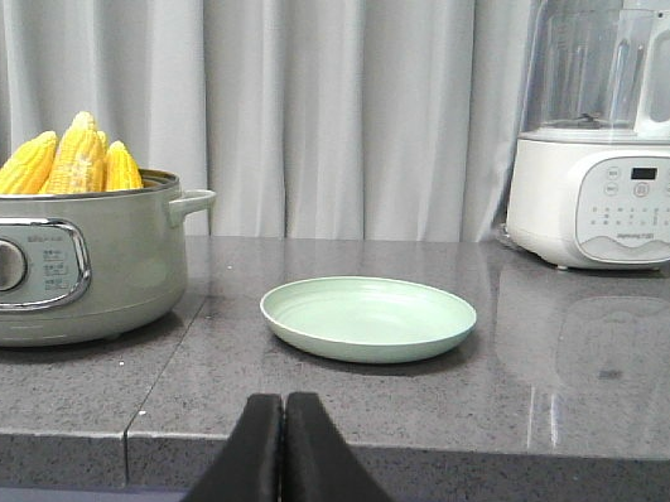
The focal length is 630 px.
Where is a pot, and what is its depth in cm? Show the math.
Position in the image: (11, 270)
Edge pixels: (48, 196), (48, 344)
Size in pixels = 344 - 196 = 148 px
Physical size: about 12.2 cm
Depth = focal length * physical size / size in pixels = 630 * 12.2 / 148 = 51.9 cm
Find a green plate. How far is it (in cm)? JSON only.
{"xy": [370, 321], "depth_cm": 60.8}
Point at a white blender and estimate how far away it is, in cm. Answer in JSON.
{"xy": [601, 177], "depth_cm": 76.1}
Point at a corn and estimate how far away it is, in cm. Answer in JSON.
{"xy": [23, 175], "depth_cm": 62.8}
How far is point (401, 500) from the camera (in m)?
0.42
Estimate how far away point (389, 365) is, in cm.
51.9
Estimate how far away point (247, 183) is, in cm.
101.4
